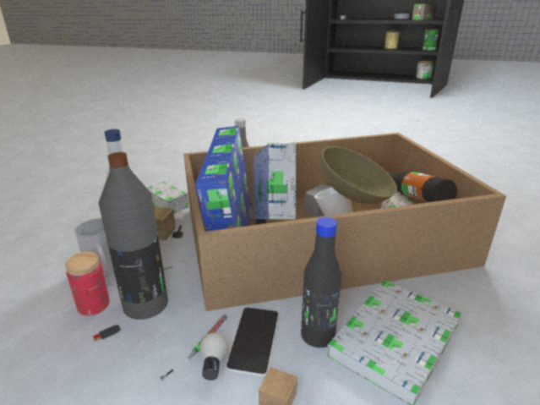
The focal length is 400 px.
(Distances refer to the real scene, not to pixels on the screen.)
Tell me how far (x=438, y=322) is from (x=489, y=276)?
0.763 feet

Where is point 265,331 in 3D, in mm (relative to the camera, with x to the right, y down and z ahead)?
(-8, 227, 710)

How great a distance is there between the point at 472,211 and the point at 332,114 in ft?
3.892

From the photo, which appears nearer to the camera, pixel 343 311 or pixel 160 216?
pixel 343 311

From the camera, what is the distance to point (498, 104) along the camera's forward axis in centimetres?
203.3

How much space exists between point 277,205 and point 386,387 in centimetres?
38.6

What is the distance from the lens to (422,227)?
799mm

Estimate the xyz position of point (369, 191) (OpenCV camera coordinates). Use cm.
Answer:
(22.7, -2.5, 94.1)

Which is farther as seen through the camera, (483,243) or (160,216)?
(160,216)

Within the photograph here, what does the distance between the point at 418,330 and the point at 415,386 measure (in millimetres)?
117

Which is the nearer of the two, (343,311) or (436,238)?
(343,311)

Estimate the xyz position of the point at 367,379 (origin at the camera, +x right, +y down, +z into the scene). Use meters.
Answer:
(0.150, 0.274, 0.637)

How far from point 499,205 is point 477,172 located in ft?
1.837

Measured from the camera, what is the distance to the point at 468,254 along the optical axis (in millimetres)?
866

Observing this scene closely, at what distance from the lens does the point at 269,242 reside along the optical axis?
725mm

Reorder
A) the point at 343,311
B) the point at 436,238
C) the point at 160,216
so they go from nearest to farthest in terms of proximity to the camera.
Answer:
the point at 343,311 → the point at 436,238 → the point at 160,216

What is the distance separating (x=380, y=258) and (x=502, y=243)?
0.361 m

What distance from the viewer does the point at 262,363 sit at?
65.1 centimetres

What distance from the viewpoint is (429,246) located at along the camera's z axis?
82.7 cm

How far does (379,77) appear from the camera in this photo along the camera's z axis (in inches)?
100.63

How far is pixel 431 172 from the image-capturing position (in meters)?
1.013

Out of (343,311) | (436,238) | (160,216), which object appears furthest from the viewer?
(160,216)

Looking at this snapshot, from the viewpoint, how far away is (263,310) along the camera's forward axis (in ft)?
2.479
